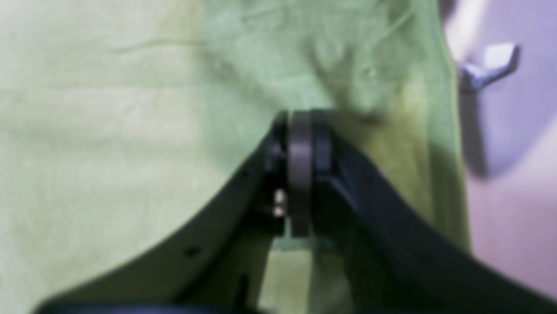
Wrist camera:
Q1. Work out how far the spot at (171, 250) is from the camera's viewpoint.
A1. 0.062 m

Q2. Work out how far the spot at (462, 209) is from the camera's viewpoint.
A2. 0.108 m

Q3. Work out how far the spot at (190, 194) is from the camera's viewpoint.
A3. 0.132 m

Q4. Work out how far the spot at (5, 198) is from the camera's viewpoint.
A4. 0.146 m

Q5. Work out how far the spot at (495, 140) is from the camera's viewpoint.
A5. 0.105 m

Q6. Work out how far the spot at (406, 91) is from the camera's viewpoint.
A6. 0.105 m

